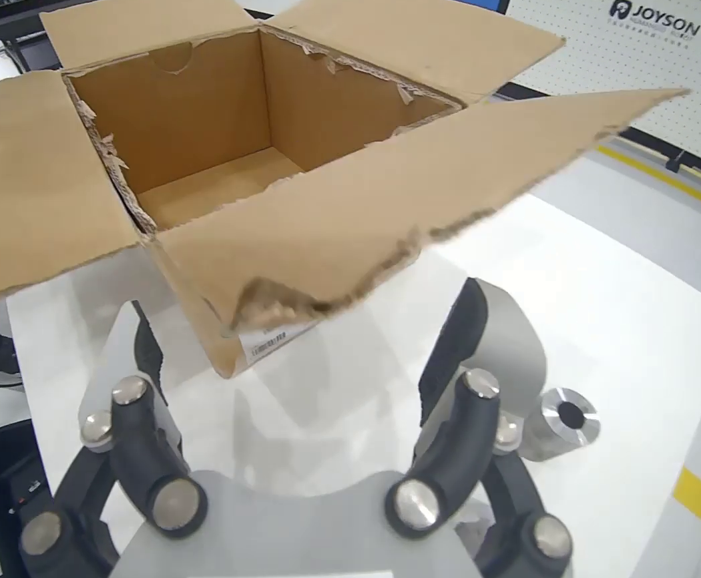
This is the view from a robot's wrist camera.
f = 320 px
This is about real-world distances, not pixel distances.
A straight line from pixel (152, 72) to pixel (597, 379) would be 54.3 centimetres long.
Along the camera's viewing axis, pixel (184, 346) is 28.6 centimetres out.
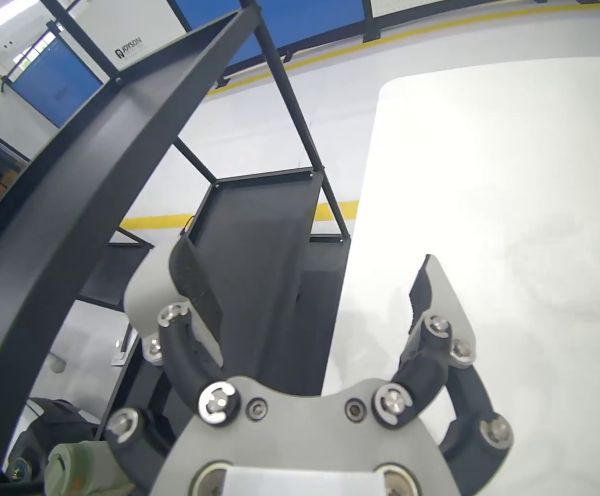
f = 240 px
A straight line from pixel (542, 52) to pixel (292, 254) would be 179.7 centimetres long.
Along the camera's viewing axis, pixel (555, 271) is 16.3 centimetres out.
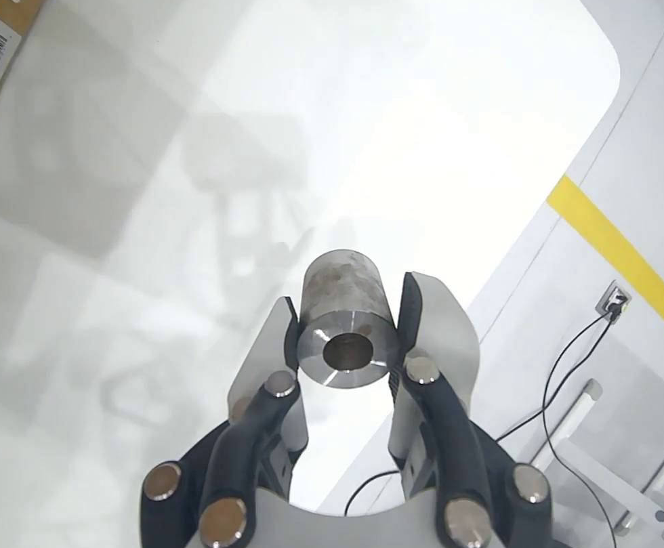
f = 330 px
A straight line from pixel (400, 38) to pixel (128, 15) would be 15.8 centimetres long.
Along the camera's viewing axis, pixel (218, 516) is 6.2 centimetres out.
